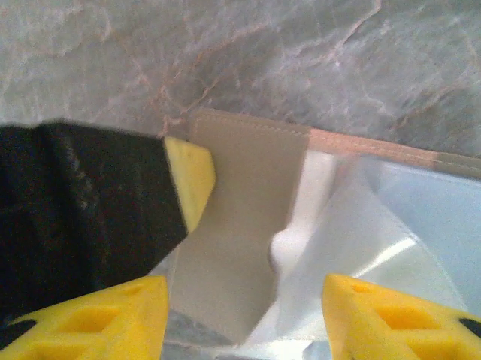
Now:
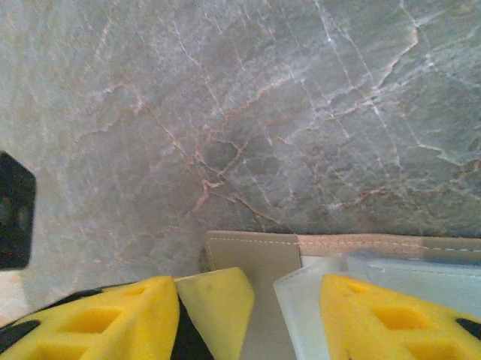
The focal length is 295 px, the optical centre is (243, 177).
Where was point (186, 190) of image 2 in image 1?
[145, 125]
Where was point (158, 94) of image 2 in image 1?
[132, 22]
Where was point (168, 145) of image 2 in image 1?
[133, 78]
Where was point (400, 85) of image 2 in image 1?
[360, 44]
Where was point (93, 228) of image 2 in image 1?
hidden
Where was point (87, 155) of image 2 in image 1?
[35, 80]
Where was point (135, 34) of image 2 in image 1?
out of view
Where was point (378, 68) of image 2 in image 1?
[345, 27]
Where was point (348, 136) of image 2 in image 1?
[309, 85]
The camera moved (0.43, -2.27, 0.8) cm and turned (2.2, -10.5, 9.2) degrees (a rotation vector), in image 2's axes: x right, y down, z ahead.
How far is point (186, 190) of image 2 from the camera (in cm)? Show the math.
Same point in image 1: (145, 125)
Lens distortion: small
With the camera's turn undone = (145, 125) rotated by (-2.2, 10.5, -9.2) degrees = (197, 150)
Disparity in y = 150 - 190 = -40 px
Pixels from centre = 150 - 177 = -27 px
Depth = (focal length * move down - pixels from centre * move ahead) / disparity = (295 * (-2.27) - (-27) * 0.8) / (-40) = (-669.65 - (-21.6)) / (-40) = -648.05 / (-40) = 16.2 cm
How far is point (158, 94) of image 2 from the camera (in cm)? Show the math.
Same point in image 1: (132, 22)
Lens distortion: small
With the camera's turn undone = (132, 22) rotated by (-2.2, 10.5, -9.2) degrees = (171, 58)
Disparity in y = 58 - 94 = -36 px
Pixels from centre = 58 - 177 = -119 px
Depth = (focal length * move down - pixels from centre * move ahead) / disparity = (295 * (-2.27) - (-119) * 0.8) / (-36) = (-669.65 - (-95.2)) / (-36) = -574.45 / (-36) = 16.0 cm
